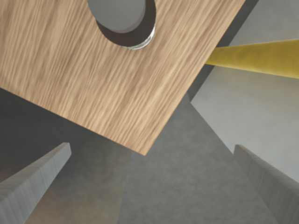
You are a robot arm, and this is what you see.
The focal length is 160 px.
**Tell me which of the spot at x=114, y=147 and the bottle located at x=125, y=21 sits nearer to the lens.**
The bottle located at x=125, y=21.

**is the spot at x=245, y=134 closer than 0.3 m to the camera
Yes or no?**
No.

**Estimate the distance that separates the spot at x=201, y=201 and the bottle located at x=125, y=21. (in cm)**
163.9 cm.

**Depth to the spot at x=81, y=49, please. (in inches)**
7.4 in.

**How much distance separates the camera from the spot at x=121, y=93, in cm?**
20.4 cm.

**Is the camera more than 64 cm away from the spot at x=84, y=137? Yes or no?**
No.

